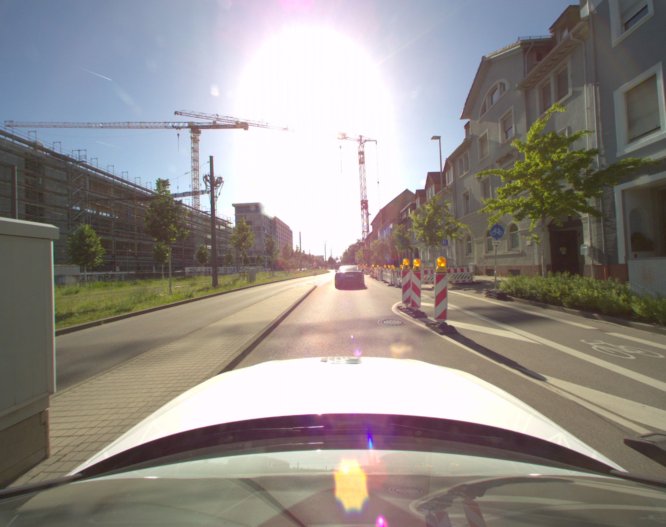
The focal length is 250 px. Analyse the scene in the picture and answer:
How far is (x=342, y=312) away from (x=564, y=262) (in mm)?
14153

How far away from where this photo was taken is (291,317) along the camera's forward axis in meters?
7.10

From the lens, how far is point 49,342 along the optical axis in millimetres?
1892

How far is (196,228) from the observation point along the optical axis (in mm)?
77641

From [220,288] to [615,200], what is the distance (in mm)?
19374

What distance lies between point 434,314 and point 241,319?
4831 millimetres

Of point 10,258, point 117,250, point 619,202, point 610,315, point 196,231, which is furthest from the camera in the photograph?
point 196,231

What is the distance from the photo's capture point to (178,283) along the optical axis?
15.2 metres

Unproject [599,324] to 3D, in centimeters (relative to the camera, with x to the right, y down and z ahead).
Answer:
(603, 142, 573)

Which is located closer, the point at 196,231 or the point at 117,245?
the point at 117,245

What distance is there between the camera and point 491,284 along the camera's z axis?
13393mm

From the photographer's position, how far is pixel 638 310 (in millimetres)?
5717

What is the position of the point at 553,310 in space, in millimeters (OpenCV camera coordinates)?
(6275, 1405, 7253)

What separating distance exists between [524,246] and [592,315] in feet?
33.5

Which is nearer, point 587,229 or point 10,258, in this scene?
point 10,258

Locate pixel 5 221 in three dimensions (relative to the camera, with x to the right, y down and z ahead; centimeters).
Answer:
(-223, -27, 167)

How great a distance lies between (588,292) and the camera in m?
6.92

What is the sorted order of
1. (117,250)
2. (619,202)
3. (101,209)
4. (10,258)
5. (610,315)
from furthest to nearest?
(117,250) > (101,209) > (619,202) > (610,315) > (10,258)

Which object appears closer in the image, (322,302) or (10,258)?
(10,258)

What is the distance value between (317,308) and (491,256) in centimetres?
1586

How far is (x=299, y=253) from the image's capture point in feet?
175

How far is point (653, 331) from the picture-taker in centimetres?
516

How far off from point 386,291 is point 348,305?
4.52 m
